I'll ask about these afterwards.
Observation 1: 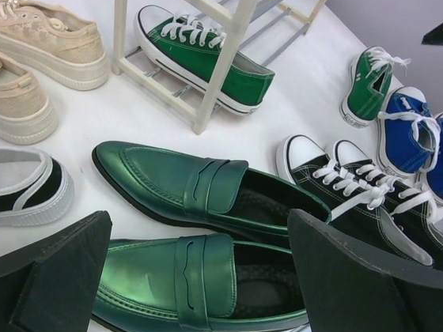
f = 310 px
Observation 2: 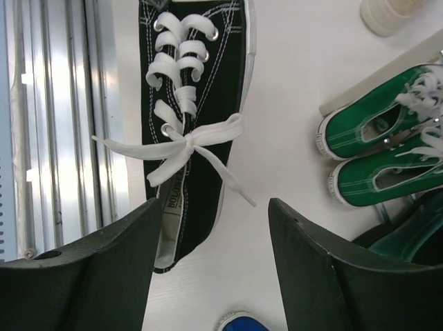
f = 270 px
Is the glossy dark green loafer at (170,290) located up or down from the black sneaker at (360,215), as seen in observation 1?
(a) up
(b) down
(b)
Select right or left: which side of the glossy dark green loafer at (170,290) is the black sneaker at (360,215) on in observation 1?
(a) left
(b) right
(b)
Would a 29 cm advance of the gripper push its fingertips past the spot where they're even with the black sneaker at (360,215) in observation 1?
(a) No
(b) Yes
(b)
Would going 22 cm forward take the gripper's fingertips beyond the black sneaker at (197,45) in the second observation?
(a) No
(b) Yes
(b)
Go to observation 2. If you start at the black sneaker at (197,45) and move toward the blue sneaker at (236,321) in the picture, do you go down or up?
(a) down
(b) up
(a)
